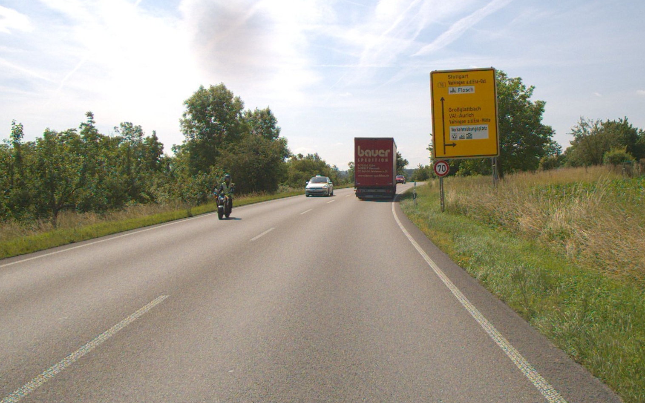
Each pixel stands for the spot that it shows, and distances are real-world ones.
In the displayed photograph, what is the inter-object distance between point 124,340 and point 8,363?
1053mm

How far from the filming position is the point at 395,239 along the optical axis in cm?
1716

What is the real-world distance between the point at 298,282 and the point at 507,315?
3364 millimetres

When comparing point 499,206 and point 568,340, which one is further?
point 499,206

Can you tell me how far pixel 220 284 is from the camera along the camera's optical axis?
9.84 meters

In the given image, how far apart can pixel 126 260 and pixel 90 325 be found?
18.6 feet

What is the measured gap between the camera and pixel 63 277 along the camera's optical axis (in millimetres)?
10759

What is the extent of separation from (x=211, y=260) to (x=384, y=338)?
6523 millimetres

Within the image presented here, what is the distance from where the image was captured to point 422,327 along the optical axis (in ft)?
23.2

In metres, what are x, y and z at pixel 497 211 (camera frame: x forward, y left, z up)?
(20.10, -5.18, -0.27)

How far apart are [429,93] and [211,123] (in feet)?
145

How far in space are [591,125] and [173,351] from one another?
6435 centimetres

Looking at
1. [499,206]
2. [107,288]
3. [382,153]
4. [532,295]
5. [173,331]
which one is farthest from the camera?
[382,153]

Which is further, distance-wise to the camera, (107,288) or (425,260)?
(425,260)

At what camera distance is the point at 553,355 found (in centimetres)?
600

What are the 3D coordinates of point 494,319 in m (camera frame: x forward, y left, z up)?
(7.54, -1.89, -1.24)

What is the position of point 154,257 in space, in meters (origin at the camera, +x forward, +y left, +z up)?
(13.35, 3.21, -1.01)

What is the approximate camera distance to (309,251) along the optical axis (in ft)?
46.8

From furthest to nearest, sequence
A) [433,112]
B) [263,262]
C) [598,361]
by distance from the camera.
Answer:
[433,112] → [263,262] → [598,361]

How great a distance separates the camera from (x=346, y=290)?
9.42 m

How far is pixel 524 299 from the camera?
8.23 meters

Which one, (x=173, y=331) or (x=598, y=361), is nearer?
(x=598, y=361)

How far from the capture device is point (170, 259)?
1289cm
